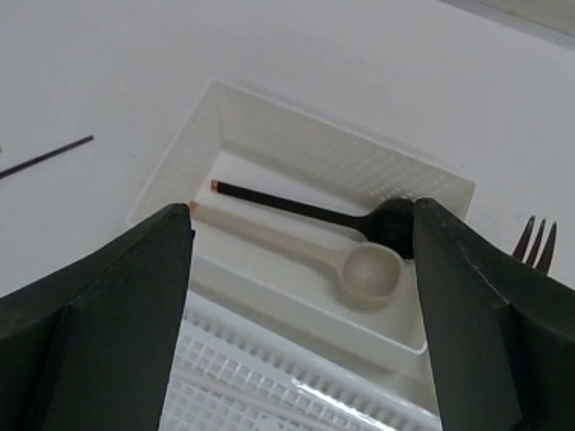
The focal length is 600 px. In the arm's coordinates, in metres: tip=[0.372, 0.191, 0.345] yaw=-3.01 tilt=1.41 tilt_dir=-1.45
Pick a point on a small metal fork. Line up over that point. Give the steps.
Small metal fork: pixel (543, 257)
Going straight down, the gripper lands at: (297, 392)
Error right in the picture ≈ 0.147 m
Error up in the picture ≈ 0.062 m
Picture right, in the arm's axes = (cos(yaw), sin(yaw)) = (cos(-3.01), sin(-3.01)) = (-0.991, -0.131)
Picture up, in the arm's axes = (-sin(yaw), cos(yaw)) = (0.131, -0.991)
Move = error right · picture right + error up · picture up = 0.147 · (-0.991, -0.131) + 0.062 · (0.131, -0.991) = (-0.138, -0.081) m
Target = tip + move = (0.372, 0.191) + (-0.138, -0.081) = (0.234, 0.110) m
Length of the move = √((-0.138)² + (-0.081)²) = 0.160 m
Lined up to begin with (within 0.02 m)? 0.160 ≥ 0.02, so no
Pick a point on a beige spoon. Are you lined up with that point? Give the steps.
Beige spoon: pixel (369, 269)
Going straight down, the gripper lands at: (297, 392)
Error right in the picture ≈ 0.053 m
Error up in the picture ≈ 0.088 m
Picture right, in the arm's axes = (cos(yaw), sin(yaw)) = (cos(-3.01), sin(-3.01)) = (-0.991, -0.131)
Picture up, in the arm's axes = (-sin(yaw), cos(yaw)) = (0.131, -0.991)
Move = error right · picture right + error up · picture up = 0.053 · (-0.991, -0.131) + 0.088 · (0.131, -0.991) = (-0.041, -0.094) m
Target = tip + move = (0.372, 0.191) + (-0.041, -0.094) = (0.331, 0.097) m
Length of the move = √((-0.041)² + (-0.094)²) = 0.103 m
Lined up (within 0.02 m)? 0.103 ≥ 0.02, so no
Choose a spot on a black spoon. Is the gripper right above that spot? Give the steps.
Black spoon: pixel (389, 223)
Going straight down, the gripper lands at: (297, 392)
Error right in the picture ≈ 0.065 m
Error up in the picture ≈ 0.112 m
Picture right, in the arm's axes = (cos(yaw), sin(yaw)) = (cos(-3.01), sin(-3.01)) = (-0.991, -0.131)
Picture up, in the arm's axes = (-sin(yaw), cos(yaw)) = (0.131, -0.991)
Move = error right · picture right + error up · picture up = 0.065 · (-0.991, -0.131) + 0.112 · (0.131, -0.991) = (-0.050, -0.120) m
Target = tip + move = (0.372, 0.191) + (-0.050, -0.120) = (0.322, 0.071) m
Length of the move = √((-0.050)² + (-0.120)²) = 0.130 m
Lined up (within 0.02 m)? 0.130 ≥ 0.02, so no
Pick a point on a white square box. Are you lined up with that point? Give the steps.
White square box: pixel (245, 138)
Going straight down, the gripper lands at: (297, 392)
Error right in the picture ≈ -0.044 m
Error up in the picture ≈ 0.178 m
Picture right, in the arm's axes = (cos(yaw), sin(yaw)) = (cos(-3.01), sin(-3.01)) = (-0.991, -0.131)
Picture up, in the arm's axes = (-sin(yaw), cos(yaw)) = (0.131, -0.991)
Move = error right · picture right + error up · picture up = -0.044 · (-0.991, -0.131) + 0.178 · (0.131, -0.991) = (0.067, -0.171) m
Target = tip + move = (0.372, 0.191) + (0.067, -0.171) = (0.439, 0.020) m
Length of the move = √(0.067² + (-0.171)²) = 0.184 m
Lined up (within 0.02 m)? 0.184 ≥ 0.02, so no
